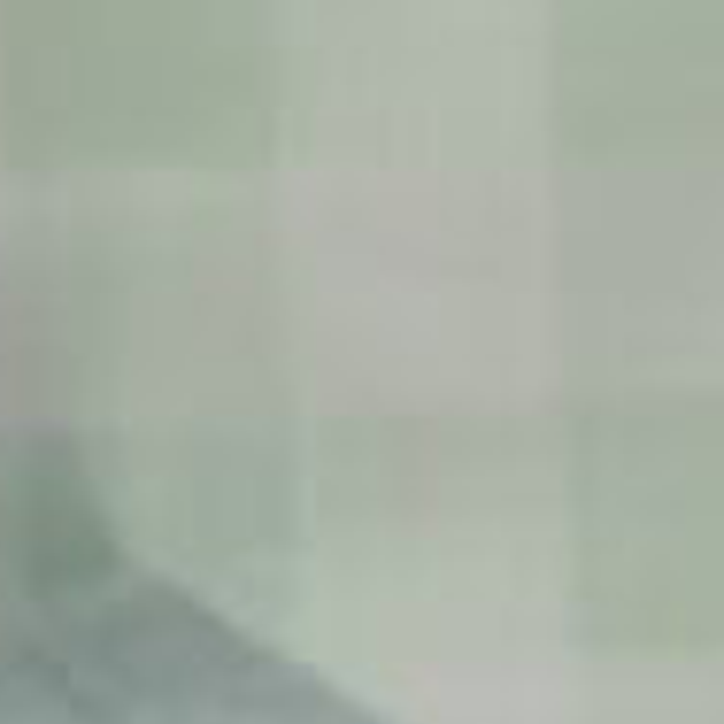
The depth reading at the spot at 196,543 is 26.3 cm.
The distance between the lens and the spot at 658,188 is 27.5 cm.
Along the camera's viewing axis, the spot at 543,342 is 26.9 cm out.
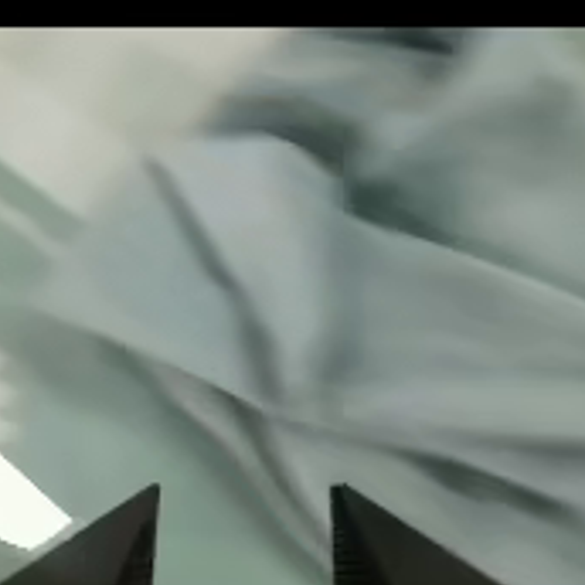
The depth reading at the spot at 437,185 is 28.7 cm.
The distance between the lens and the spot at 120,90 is 33.9 cm.
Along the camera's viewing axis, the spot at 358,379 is 28.7 cm out.
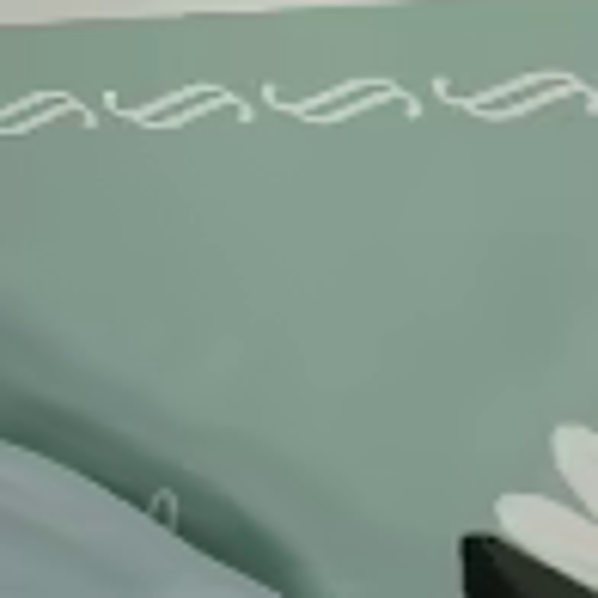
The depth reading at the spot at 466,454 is 30.6 cm.
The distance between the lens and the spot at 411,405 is 30.7 cm.
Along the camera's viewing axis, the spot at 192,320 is 31.4 cm out.
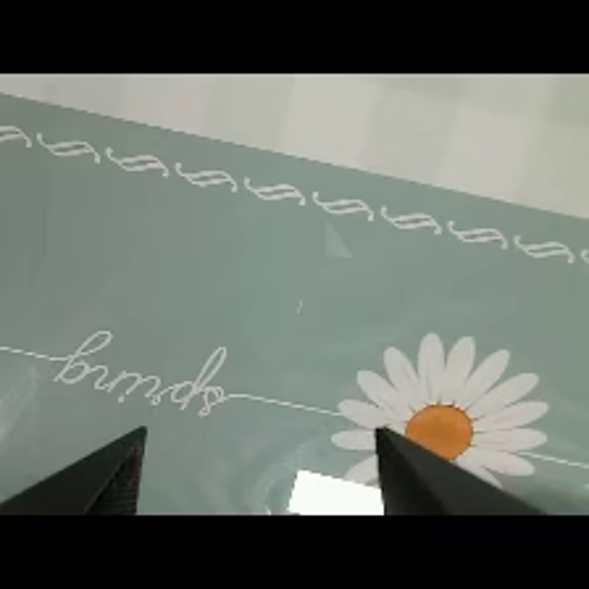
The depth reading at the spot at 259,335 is 33.8 cm.
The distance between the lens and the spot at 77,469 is 15.6 cm.
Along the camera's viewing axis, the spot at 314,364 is 34.0 cm out.
